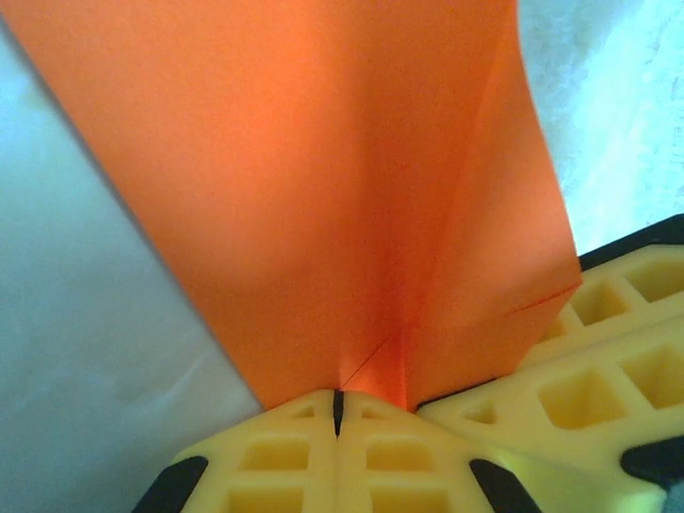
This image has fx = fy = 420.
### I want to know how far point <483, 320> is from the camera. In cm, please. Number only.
8.7

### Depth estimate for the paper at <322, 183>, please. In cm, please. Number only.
7.8

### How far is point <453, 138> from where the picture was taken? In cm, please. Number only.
10.0

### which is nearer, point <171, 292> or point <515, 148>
point <171, 292>

